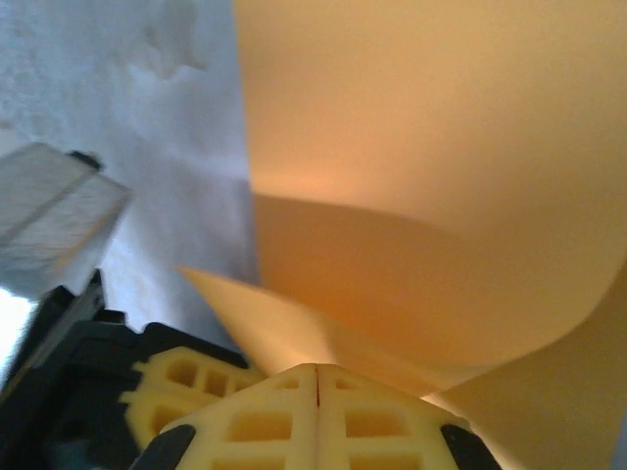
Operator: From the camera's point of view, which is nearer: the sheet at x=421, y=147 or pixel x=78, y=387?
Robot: That would be the sheet at x=421, y=147.
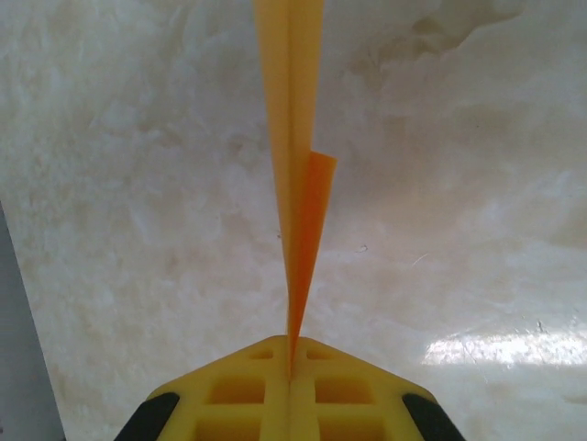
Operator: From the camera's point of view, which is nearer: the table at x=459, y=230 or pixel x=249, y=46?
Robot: That would be the table at x=459, y=230.
